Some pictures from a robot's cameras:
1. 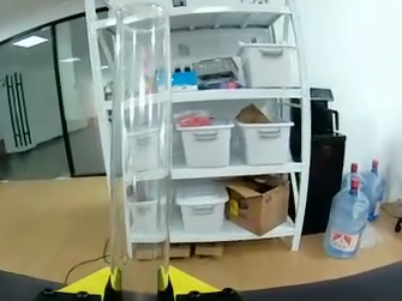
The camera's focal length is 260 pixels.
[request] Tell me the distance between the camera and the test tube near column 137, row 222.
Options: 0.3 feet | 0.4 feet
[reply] 0.3 feet
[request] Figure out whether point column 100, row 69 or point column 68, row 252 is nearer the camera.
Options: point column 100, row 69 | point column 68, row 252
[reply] point column 100, row 69
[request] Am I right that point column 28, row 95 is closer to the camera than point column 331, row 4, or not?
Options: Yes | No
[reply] No
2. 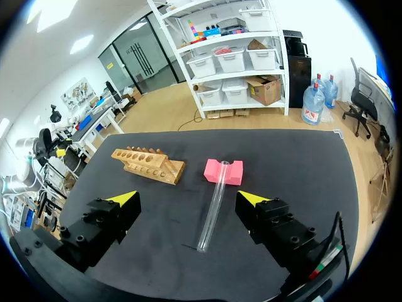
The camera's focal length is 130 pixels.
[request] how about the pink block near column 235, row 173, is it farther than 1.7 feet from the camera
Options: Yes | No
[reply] No
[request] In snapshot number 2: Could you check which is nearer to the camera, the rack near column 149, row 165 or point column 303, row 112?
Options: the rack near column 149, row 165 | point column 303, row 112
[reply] the rack near column 149, row 165
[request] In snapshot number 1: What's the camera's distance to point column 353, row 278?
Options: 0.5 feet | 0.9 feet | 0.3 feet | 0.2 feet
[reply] 0.9 feet
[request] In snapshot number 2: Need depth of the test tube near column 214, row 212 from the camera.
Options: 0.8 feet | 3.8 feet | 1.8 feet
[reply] 0.8 feet
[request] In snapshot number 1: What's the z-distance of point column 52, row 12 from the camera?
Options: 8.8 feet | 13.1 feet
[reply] 8.8 feet
